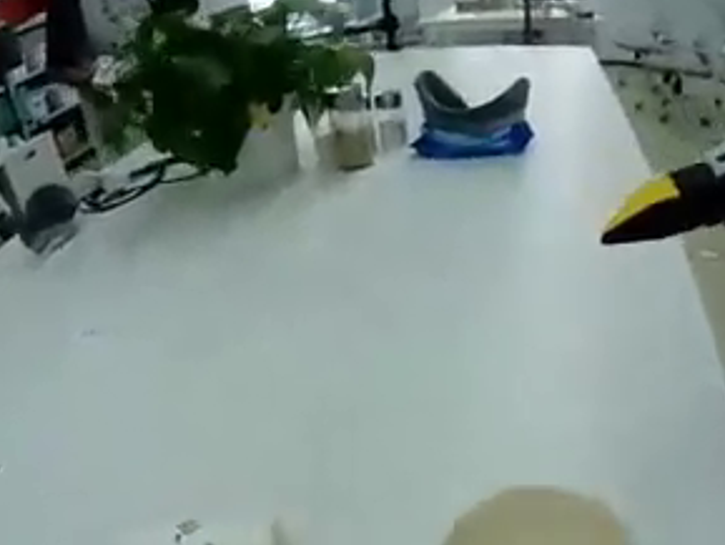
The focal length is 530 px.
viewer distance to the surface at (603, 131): 81.4 cm
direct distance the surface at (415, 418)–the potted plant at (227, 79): 50.5 cm
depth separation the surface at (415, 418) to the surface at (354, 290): 15.3 cm
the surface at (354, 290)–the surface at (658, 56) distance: 439.4 cm
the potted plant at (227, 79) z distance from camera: 64.5 cm
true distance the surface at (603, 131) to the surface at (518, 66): 65.5 cm
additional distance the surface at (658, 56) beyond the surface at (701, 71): 50.7 cm
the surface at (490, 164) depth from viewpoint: 73.1 cm
